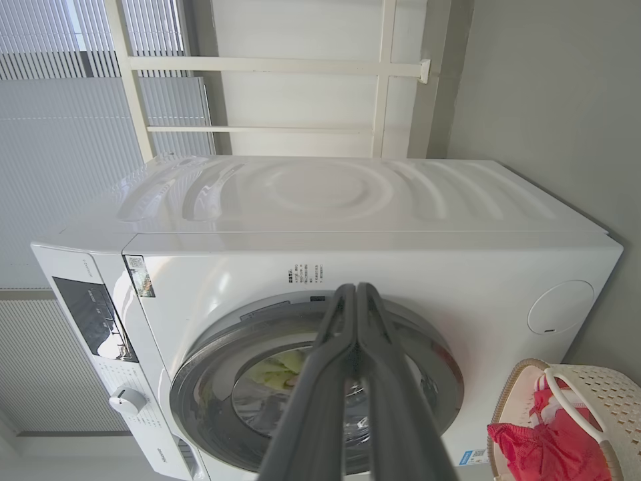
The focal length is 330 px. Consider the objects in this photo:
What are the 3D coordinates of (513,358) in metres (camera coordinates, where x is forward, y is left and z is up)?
(0.495, -0.306, -0.188)

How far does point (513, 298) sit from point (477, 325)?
0.213 feet

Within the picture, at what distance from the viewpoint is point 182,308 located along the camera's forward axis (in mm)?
445

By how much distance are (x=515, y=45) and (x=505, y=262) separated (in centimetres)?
52.0

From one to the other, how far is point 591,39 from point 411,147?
1.956ft

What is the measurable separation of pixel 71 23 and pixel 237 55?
46.3 centimetres

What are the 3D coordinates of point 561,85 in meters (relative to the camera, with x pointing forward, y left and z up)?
(0.524, -0.416, 0.268)

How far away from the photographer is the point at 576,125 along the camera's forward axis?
495 millimetres

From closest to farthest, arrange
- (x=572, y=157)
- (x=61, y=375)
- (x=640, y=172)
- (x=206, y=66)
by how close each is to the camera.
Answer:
(x=640, y=172)
(x=572, y=157)
(x=206, y=66)
(x=61, y=375)

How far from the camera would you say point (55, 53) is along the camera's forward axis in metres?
0.964

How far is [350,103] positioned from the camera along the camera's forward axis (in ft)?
3.293

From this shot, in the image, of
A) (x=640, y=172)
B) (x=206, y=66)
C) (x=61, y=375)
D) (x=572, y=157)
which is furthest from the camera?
(x=61, y=375)

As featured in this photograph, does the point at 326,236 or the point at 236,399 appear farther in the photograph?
the point at 236,399

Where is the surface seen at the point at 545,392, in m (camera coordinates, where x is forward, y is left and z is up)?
(0.443, -0.325, -0.220)

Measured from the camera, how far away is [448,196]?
535mm

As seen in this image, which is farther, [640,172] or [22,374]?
[22,374]

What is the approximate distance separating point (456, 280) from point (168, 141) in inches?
39.25

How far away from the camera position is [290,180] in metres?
0.592

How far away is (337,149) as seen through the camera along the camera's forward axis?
107.4 centimetres

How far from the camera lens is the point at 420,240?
1.382ft

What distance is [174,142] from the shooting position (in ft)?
3.516

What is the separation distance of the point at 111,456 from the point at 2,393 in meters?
0.616

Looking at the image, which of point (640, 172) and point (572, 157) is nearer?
point (640, 172)
